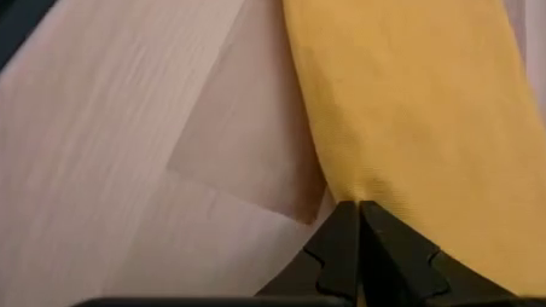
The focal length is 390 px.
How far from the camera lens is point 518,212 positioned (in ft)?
0.463

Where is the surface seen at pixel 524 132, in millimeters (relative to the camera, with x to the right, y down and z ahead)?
(110, -9, 159)

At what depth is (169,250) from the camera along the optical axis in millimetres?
105

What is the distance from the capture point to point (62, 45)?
0.111 meters

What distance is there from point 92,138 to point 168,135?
0.062 ft

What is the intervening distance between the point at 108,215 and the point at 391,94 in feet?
0.321

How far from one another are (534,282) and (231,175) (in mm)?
114

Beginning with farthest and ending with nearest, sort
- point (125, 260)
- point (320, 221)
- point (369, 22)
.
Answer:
1. point (369, 22)
2. point (320, 221)
3. point (125, 260)

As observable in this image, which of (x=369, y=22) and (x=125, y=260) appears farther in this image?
(x=369, y=22)

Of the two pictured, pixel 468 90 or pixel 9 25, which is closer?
pixel 9 25

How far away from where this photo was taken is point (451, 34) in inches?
6.35

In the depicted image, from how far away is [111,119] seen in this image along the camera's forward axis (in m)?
0.110

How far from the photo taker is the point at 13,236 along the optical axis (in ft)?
0.309

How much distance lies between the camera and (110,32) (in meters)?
0.117

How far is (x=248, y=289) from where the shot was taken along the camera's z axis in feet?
0.354

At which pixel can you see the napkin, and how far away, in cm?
[412, 87], 14.3 cm

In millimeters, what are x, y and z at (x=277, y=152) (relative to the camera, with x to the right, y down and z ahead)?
(2, 0, 124)

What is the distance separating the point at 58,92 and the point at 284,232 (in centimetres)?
7.1
